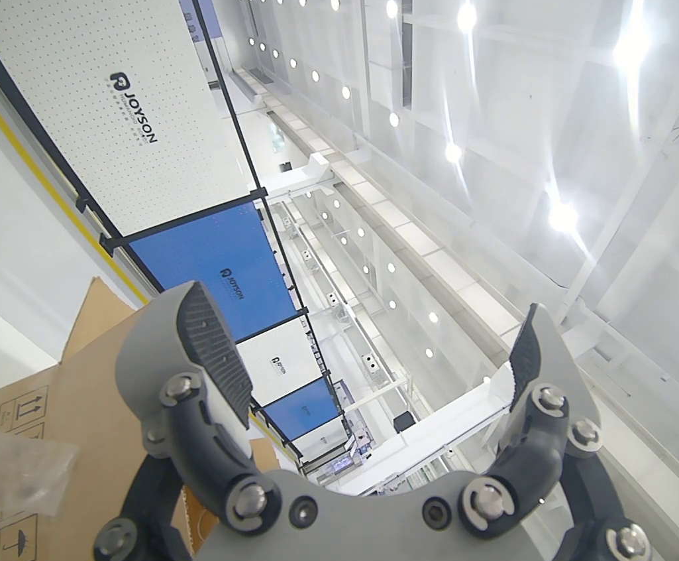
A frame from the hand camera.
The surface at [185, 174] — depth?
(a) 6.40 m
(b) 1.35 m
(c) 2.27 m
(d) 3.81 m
c
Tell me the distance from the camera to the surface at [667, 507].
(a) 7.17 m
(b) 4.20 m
b
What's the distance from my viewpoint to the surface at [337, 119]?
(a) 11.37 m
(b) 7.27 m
a
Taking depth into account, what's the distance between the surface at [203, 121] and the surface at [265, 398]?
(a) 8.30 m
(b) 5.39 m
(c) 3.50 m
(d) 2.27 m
c
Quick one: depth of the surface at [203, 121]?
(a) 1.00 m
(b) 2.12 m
b
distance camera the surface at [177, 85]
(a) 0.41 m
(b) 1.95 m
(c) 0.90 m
b
